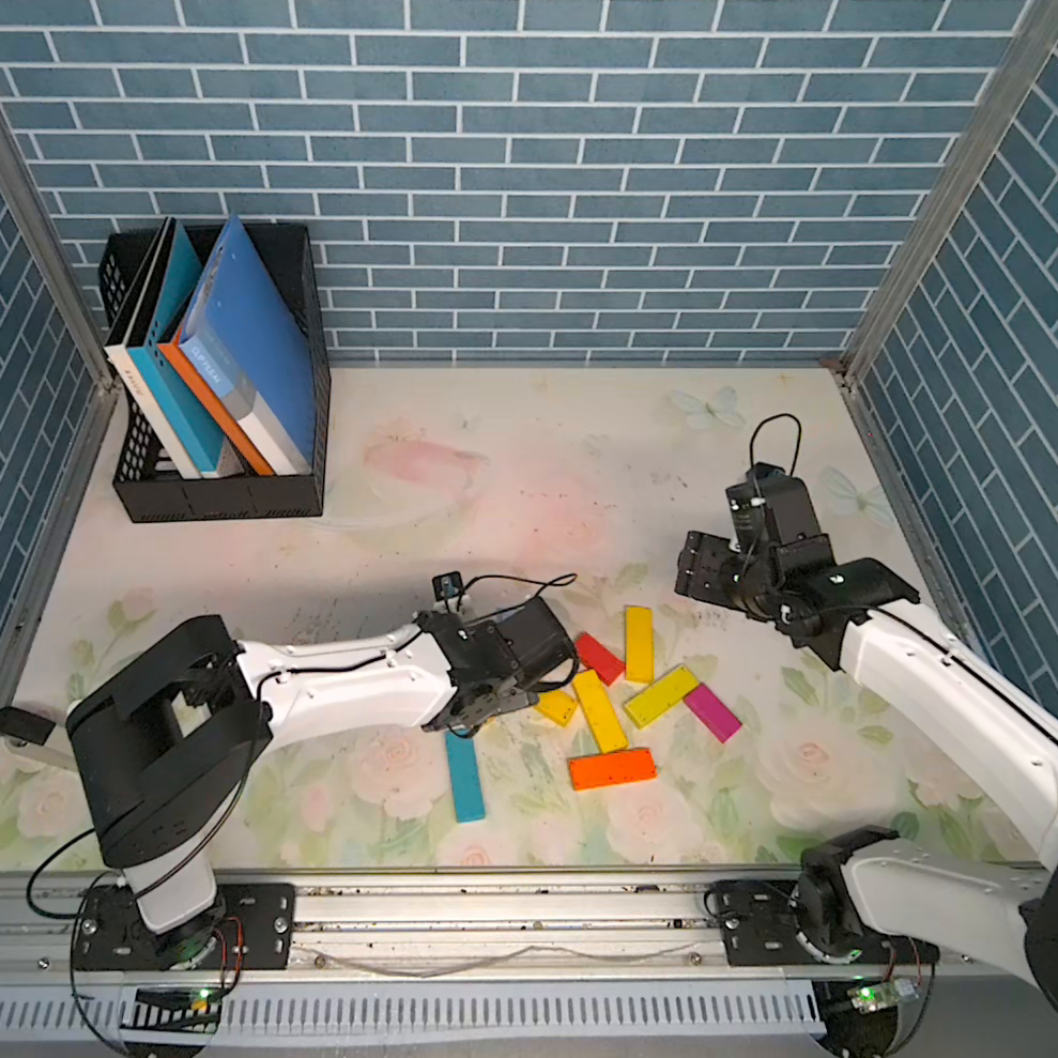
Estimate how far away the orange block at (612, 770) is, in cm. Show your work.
Opposite edges: (569, 776), (656, 763)
Real size ≈ 9.5 cm
Size in the image = sqrt((656 - 569)^2 + (776 - 763)^2) = 88 px
Focal length ≈ 790 px
Distance from the camera = focal length * real size / size in the image = 790 * 9.5 / 88 = 85.3 cm
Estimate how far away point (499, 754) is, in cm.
86.3
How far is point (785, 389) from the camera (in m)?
1.22
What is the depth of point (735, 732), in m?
0.88
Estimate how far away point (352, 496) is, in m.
1.08
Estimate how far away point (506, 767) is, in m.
0.85
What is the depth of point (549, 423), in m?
1.17
